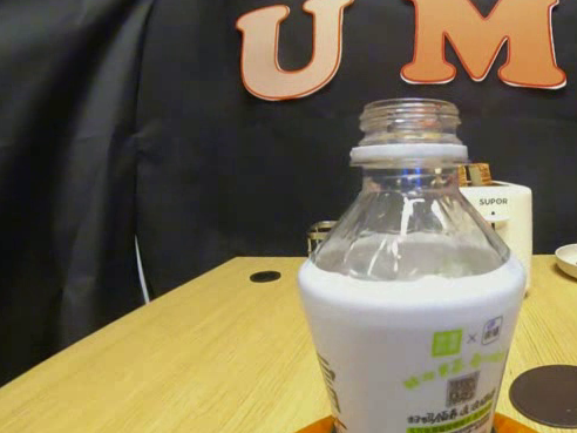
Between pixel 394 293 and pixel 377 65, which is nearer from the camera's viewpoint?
pixel 394 293

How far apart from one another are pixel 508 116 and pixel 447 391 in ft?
2.420

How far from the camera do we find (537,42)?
0.593m

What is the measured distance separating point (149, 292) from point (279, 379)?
0.747 metres

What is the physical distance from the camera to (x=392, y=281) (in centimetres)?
7.6

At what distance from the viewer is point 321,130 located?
79.8cm

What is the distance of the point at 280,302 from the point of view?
19.97 inches

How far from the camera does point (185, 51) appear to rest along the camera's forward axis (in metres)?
0.909

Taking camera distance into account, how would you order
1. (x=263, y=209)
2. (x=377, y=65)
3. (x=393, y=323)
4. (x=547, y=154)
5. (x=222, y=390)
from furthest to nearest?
(x=263, y=209) → (x=377, y=65) → (x=547, y=154) → (x=222, y=390) → (x=393, y=323)

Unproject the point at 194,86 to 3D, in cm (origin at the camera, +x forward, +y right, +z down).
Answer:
(91.4, -26.2, -37.3)

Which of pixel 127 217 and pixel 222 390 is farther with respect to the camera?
pixel 127 217

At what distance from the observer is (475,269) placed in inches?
2.91

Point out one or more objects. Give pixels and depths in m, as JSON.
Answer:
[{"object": "table", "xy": [148, 394], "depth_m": 0.291}, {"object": "bottle", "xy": [411, 369], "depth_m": 0.074}]

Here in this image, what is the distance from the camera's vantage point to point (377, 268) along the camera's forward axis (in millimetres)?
80

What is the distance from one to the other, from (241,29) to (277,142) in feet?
1.186

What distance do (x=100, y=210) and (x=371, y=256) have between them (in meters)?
0.900

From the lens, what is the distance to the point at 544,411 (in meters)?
0.194

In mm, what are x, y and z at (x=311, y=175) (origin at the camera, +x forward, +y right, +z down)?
(821, 46, -100)
